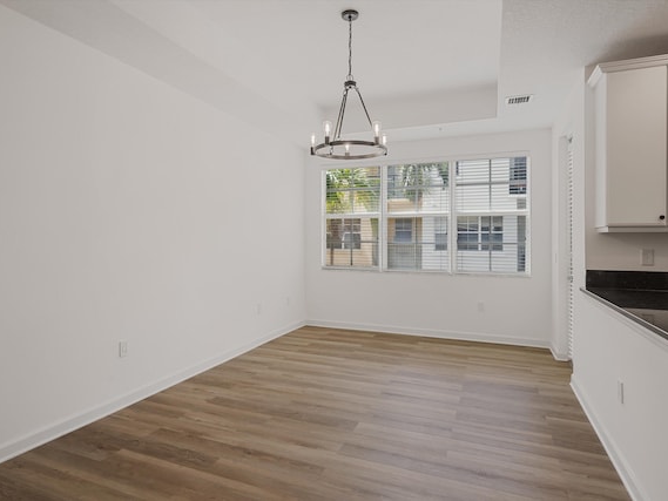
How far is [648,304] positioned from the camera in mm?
2408

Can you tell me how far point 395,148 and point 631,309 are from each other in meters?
4.00

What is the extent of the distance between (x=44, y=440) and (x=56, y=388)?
1.03ft

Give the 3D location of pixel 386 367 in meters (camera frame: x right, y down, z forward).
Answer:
(0.53, 1.18, 4.26)

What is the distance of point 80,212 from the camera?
9.60 feet

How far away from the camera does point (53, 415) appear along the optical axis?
9.00ft

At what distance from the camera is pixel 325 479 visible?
2.29m

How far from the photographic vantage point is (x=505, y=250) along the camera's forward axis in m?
5.37

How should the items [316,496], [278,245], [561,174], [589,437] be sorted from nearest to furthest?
[316,496] → [589,437] → [561,174] → [278,245]

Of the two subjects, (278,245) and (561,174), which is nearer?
(561,174)

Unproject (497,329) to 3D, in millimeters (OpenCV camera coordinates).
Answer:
(2032, 979, 5308)

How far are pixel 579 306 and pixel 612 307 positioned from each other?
1.23m

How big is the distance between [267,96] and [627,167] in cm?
301

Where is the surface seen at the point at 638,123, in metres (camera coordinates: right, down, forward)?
(1.95, -0.82, 2.75)

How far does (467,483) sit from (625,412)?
0.95 metres

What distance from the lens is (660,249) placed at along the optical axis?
3002 millimetres

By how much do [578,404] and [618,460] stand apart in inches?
38.9

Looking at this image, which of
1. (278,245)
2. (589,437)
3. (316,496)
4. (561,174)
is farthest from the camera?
(278,245)

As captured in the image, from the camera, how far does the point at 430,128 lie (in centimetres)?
506

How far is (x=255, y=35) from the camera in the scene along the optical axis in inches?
136

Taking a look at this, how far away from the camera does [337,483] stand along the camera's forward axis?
7.36ft

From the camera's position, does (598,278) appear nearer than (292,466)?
No

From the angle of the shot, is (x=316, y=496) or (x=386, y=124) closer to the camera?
(x=316, y=496)
